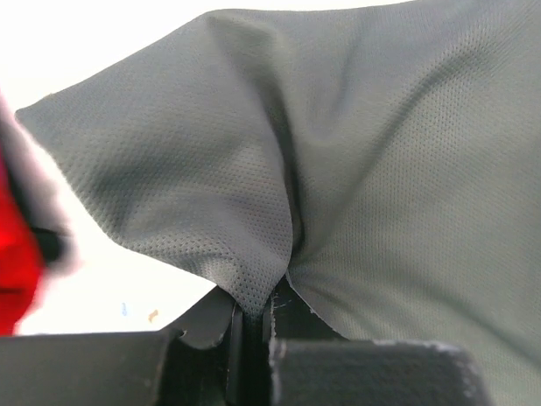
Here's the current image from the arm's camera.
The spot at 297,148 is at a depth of 0.130 meters.
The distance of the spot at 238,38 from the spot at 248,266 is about 0.081 meters.
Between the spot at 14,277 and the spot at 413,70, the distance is 0.217 meters.
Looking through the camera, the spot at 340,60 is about 0.127 meters away.
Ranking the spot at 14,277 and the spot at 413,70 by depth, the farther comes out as the spot at 14,277.
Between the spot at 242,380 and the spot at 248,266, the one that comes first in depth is the spot at 242,380.
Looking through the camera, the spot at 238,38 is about 0.122 meters away.
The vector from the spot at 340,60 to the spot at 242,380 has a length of 0.111 meters.
